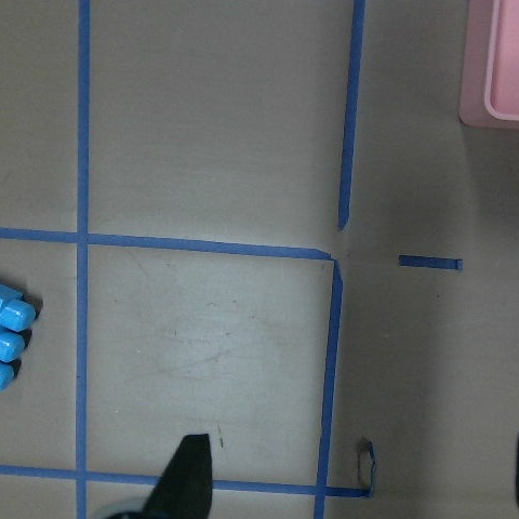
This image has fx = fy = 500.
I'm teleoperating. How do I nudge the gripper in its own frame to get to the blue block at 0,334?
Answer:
31.0 centimeters to the left, then 4.0 centimeters down, then 29.0 centimeters forward.
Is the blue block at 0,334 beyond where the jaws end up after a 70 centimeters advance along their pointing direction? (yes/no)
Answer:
No.
